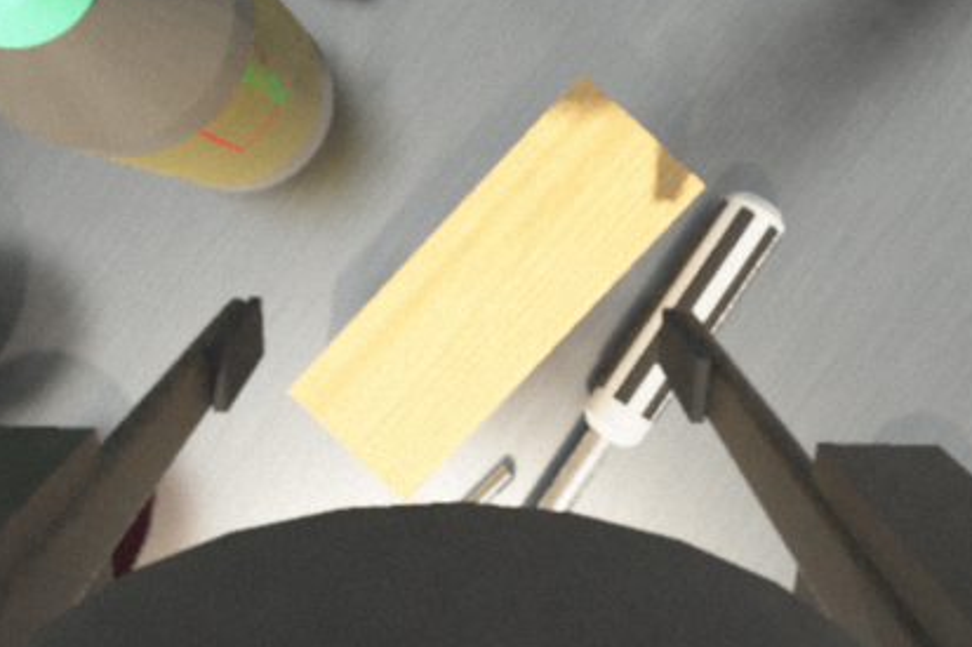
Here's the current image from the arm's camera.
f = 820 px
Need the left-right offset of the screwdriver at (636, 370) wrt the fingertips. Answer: Right by 0.046 m
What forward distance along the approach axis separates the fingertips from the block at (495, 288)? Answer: About 0.049 m
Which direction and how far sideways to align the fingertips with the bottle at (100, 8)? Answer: Left by 0.060 m
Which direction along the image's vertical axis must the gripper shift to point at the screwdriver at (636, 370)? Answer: Down
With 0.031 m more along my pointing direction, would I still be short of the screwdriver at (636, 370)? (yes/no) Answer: Yes
